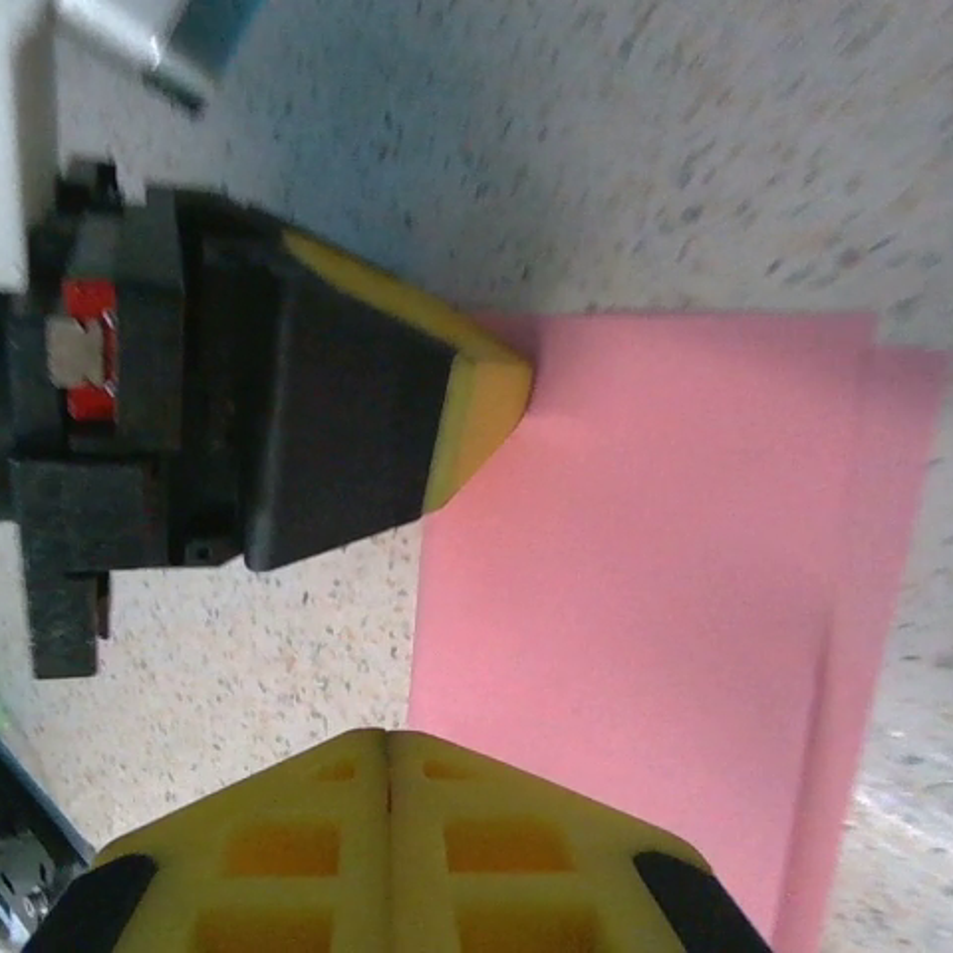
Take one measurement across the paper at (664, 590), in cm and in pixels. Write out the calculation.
Real size ≈ 9.6 cm
Edges: (425, 533), (844, 633)
Size in the image = √((844 - 425)² + (633 - 533)²) = 431 px
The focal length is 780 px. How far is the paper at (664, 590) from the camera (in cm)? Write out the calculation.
Distance = focal length · real size / size in the image = 780 · 9.6 / 431 = 17.4 cm
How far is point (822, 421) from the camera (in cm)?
13.9
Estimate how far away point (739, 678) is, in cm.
15.6
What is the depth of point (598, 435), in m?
0.168
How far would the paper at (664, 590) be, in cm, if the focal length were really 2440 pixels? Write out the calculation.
Distance = focal length · real size / size in the image = 2440 · 9.6 / 431 = 54.3 cm
